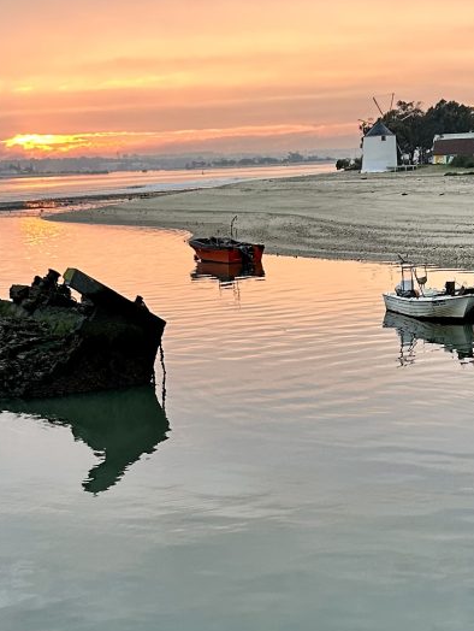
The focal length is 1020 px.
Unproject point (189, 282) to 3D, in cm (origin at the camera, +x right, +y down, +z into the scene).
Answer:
(-236, -162, 5072)

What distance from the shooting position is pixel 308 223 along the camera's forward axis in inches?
2976

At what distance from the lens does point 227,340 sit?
1354 inches

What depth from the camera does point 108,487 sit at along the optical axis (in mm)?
19757

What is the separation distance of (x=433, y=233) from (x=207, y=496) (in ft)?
150

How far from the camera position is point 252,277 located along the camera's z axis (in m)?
51.3

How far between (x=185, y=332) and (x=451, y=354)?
9.74 m

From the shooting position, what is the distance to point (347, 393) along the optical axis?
2594cm

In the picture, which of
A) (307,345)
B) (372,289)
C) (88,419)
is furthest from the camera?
(372,289)

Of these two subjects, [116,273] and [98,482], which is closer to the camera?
[98,482]

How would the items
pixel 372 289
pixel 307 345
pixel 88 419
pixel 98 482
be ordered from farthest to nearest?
pixel 372 289
pixel 307 345
pixel 88 419
pixel 98 482

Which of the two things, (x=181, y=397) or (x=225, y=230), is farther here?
(x=225, y=230)

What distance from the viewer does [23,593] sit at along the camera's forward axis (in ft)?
47.3

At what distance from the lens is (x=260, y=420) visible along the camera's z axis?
23.4 metres

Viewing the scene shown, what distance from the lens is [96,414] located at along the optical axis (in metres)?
26.3

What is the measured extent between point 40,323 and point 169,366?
4.04 m

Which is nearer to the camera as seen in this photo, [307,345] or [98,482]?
[98,482]

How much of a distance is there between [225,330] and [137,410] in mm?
10647

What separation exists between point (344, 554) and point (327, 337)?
748 inches

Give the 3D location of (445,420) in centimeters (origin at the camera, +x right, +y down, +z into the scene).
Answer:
(476, 240, 2301)

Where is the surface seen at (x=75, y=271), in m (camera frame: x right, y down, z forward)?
(-4.35, -1.17, 27.52)

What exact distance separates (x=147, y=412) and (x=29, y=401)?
3.96m

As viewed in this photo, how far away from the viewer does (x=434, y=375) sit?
28.3 metres
